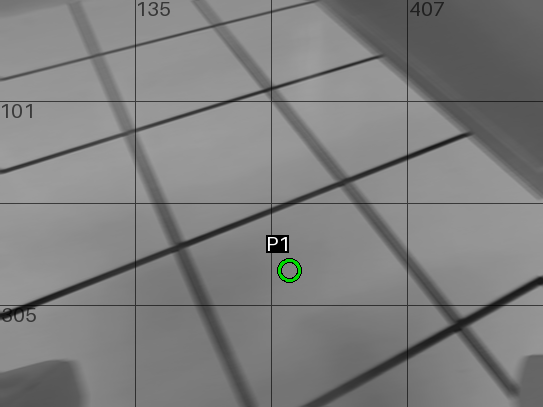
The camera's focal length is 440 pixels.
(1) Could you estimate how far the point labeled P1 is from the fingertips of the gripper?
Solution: 0.126 m
